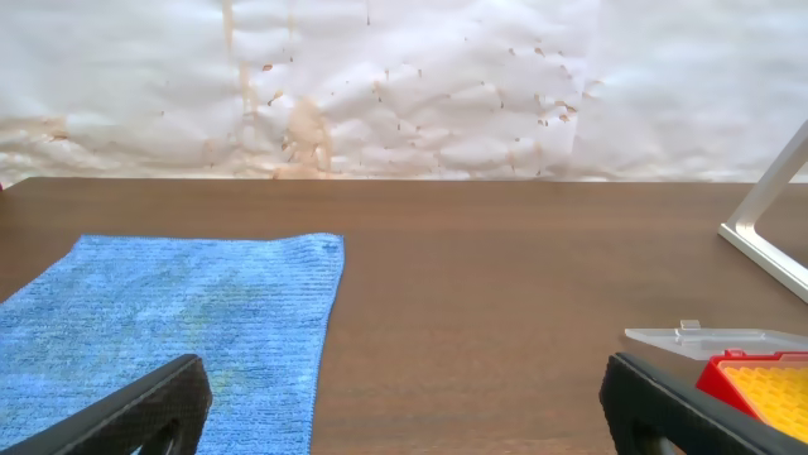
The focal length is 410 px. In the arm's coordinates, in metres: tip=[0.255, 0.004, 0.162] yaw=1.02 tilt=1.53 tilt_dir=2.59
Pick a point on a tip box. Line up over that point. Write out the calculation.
Tip box: at (758, 379)
Going straight down, the gripper lands: below the image
Gap right in the image ≈ 0.218 m
Gap up in the image ≈ 0.119 m
Image right, in the arm's axes = (cos(yaw), sin(yaw)) = (cos(1.02), sin(1.02)) = (0.523, 0.852)
Image up, in the arm's axes = (-sin(yaw), cos(yaw)) = (-0.852, 0.523)
Move = gap right × image right + gap up × image up = 0.218 × (0.523, 0.852) + 0.119 × (-0.852, 0.523) = (0.013, 0.248) m
Target = tip + move = (0.255, 0.004) + (0.013, 0.248) = (0.268, 0.252) m
Length of the move = √(0.013² + 0.248²) = 0.248 m
Lined up before the move (within 0.02 m)? 0.248 ≥ 0.02, so no
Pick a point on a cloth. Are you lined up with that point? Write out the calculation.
Cloth: at (164, 322)
Going straight down, the gripper lands: below the image
Gap right in the image ≈ -0.204 m
Gap up in the image ≈ 0.185 m
Image right, in the arm's axes = (cos(yaw), sin(yaw)) = (cos(1.02), sin(1.02)) = (0.523, 0.852)
Image up, in the arm's axes = (-sin(yaw), cos(yaw)) = (-0.852, 0.523)
Move = gap right × image right + gap up × image up = -0.204 × (0.523, 0.852) + 0.185 × (-0.852, 0.523) = (-0.264, -0.077) m
Target = tip + move = (0.255, 0.004) + (-0.264, -0.077) = (-0.009, -0.073) m
Length of the move = √((-0.264)² + (-0.077)²) = 0.275 m
Lined up (within 0.02 m)? 0.275 ≥ 0.02, so no
